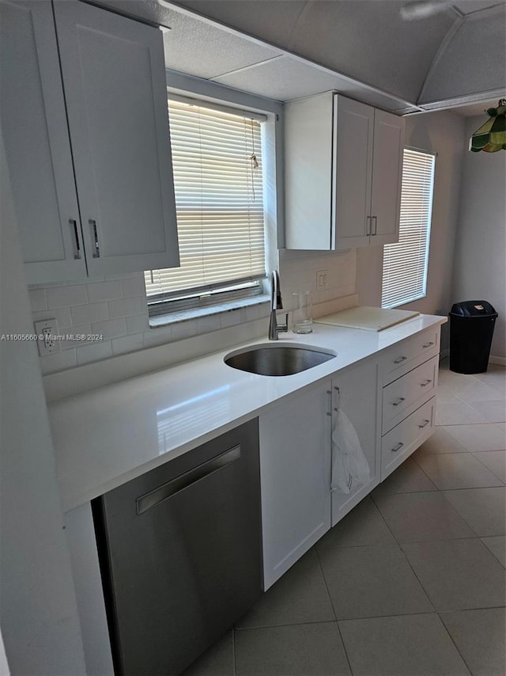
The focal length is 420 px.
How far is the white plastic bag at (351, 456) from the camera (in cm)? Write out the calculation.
Edges: (340, 408), (340, 494)
Real span ≈ 39.9 cm
Apparent span = 494 - 408 = 86 px
Distance = focal length * real span / apparent span = 420 * 39.9 / 86 = 194.9 cm
